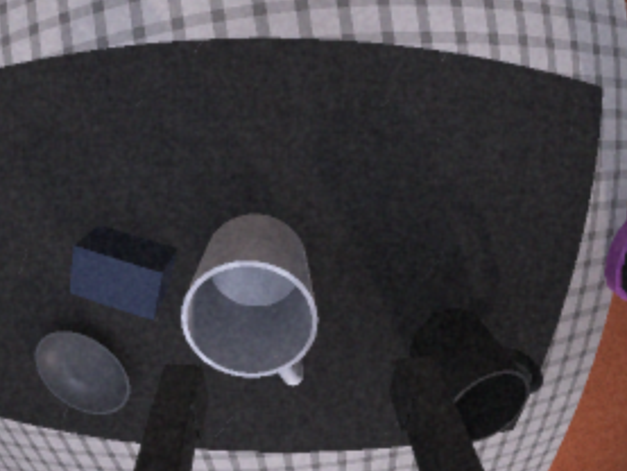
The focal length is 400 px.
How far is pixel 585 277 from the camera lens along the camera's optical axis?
0.343 m

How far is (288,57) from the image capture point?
0.840 feet

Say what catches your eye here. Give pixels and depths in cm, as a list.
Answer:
- bowl [82,372]: 32.0 cm
- block [123,270]: 24.6 cm
- mug [252,300]: 30.9 cm

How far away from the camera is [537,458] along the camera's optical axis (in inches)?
17.30

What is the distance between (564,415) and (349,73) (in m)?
0.482

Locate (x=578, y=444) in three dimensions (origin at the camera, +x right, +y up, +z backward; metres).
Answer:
(1.366, -1.020, -1.512)

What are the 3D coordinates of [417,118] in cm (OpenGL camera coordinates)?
(7.8, 8.5, -27.8)

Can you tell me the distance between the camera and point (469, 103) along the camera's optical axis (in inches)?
10.92

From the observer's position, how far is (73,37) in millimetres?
231

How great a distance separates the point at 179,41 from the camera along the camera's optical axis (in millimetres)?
244

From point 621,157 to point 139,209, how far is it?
437mm

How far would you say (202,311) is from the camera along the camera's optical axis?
25.4cm

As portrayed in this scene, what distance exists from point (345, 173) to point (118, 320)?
225 millimetres

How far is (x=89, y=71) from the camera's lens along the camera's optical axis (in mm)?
241
